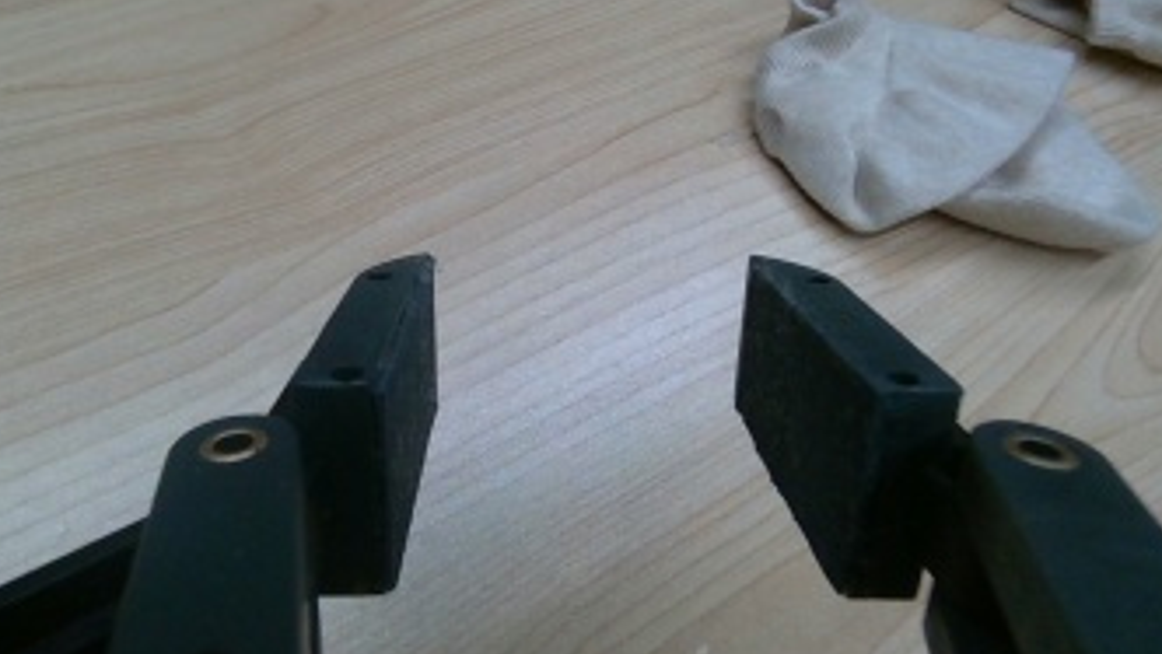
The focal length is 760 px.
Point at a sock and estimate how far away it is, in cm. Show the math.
Location: (911, 120)
Edge pixels: (760, 77), (1147, 200)
Apparent size = sqrt((1147 - 760)^2 + (200 - 77)^2) = 406 px
True size ≈ 11.0 cm
Distance from the camera = focal length * true size / apparent size = 760 * 11.0 / 406 = 20.6 cm
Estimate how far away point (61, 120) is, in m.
0.215
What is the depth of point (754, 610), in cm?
14.6
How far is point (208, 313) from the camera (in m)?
0.180
